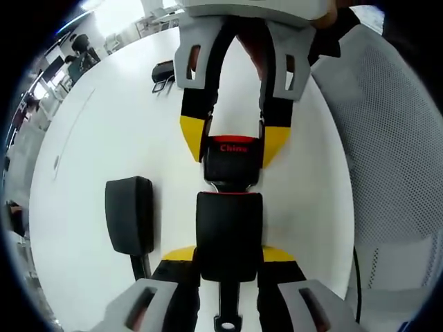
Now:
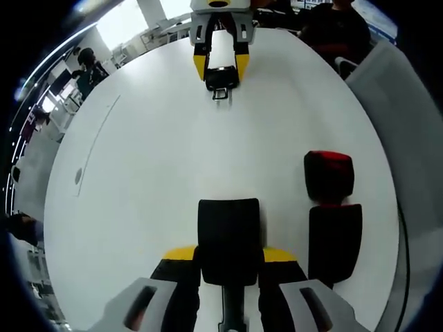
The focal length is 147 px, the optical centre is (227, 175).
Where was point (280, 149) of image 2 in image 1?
hidden
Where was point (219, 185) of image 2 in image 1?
[139, 164]
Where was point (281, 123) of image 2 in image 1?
hidden
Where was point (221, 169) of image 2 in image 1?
[143, 150]
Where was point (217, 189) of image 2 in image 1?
[137, 168]
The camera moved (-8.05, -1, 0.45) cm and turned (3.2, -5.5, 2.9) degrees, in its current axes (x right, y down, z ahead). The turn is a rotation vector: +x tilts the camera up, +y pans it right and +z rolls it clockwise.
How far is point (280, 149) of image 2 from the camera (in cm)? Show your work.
In image 1: hidden, so can't triangulate
Depth by eye: about 15.9 cm
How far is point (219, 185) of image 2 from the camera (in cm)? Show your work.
In image 1: (139, 164)
Lens distortion: too large to triangulate
Depth by eye: about 15.4 cm
